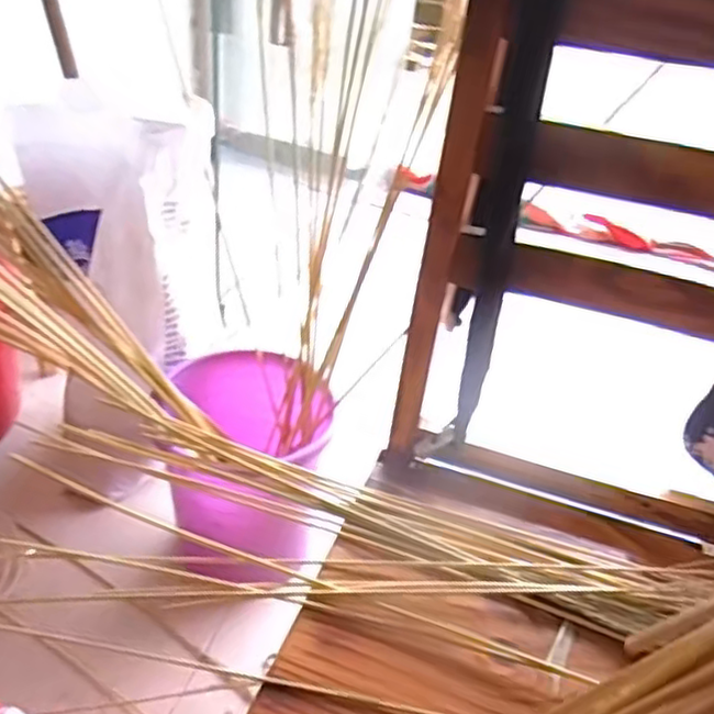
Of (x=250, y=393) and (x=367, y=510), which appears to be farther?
(x=250, y=393)

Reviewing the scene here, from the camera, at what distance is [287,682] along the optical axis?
1.764 ft

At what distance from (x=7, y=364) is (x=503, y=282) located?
102.1 centimetres

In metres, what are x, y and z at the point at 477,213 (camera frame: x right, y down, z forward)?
(0.098, -0.117, 0.600)

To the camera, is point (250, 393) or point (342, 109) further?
point (250, 393)

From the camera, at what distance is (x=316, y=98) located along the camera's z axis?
3.331 feet

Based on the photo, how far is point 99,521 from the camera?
1166mm

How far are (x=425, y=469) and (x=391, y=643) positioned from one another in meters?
0.208

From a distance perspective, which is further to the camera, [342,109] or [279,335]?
[279,335]

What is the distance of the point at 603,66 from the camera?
0.810m

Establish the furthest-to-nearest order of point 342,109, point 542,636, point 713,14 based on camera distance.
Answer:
point 342,109, point 542,636, point 713,14

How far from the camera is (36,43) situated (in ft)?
4.363

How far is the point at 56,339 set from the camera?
2.684 ft

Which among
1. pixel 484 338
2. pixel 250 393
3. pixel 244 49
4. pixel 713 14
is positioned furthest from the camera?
pixel 244 49

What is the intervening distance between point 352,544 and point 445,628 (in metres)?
0.108

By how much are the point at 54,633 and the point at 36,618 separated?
1.39 inches

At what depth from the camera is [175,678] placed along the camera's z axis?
38.98 inches

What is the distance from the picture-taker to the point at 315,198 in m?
1.038

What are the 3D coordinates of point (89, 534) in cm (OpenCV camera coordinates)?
(-42.4, 28.1, 116.6)

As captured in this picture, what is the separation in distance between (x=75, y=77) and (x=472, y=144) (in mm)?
1077

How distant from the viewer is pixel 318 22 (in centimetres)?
99.9

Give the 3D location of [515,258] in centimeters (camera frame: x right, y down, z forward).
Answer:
(13.2, -8.2, 61.2)

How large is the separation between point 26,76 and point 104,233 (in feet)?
1.558
